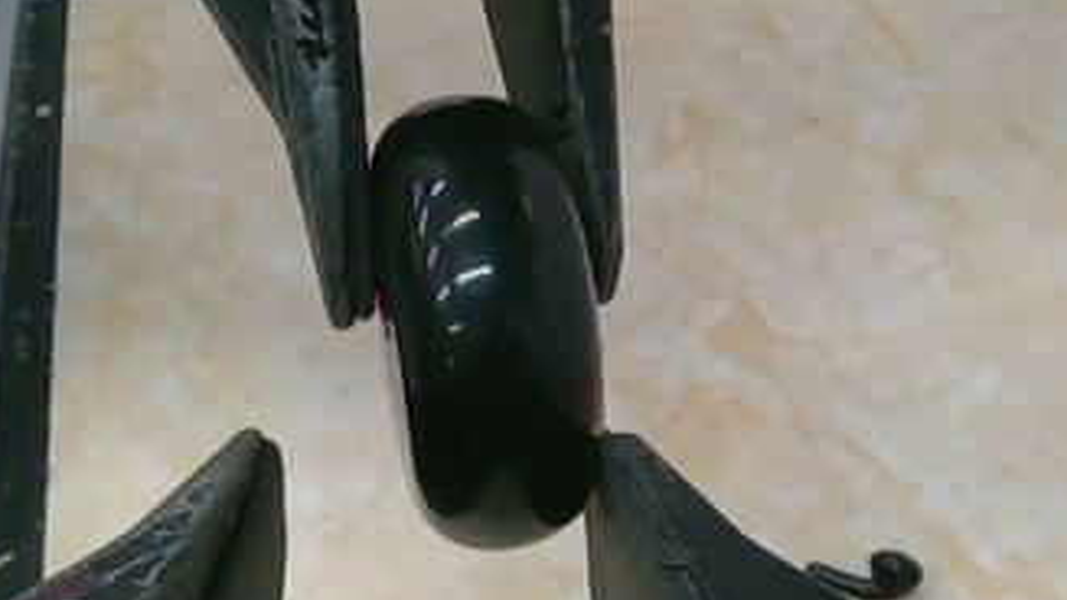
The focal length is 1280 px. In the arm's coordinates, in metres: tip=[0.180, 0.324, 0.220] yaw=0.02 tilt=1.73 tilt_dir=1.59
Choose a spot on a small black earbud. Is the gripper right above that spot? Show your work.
Small black earbud: pixel (895, 575)
Going straight down, the gripper lands at: (447, 457)
Gap right in the picture ≈ 0.120 m
Gap up in the picture ≈ 0.123 m, after correcting for the viewing angle (in raw pixels, the point is below the landing spot)
Picture right, in the arm's axes = (cos(yaw), sin(yaw)) = (cos(0.02), sin(0.02)) = (1.000, 0.020)
Picture up, in the arm's axes = (-sin(yaw), cos(yaw)) = (-0.020, 1.000)
Move = gap right × picture right + gap up × picture up = 0.120 × (1.000, 0.020) + 0.123 × (-0.020, 1.000) = (0.118, 0.125) m
Target = tip + move = (0.180, 0.324) + (0.118, 0.125) = (0.298, 0.449) m
Length of the move = √(0.118² + 0.125²) = 0.172 m
Lined up (within 0.02 m)? 0.172 ≥ 0.02, so no
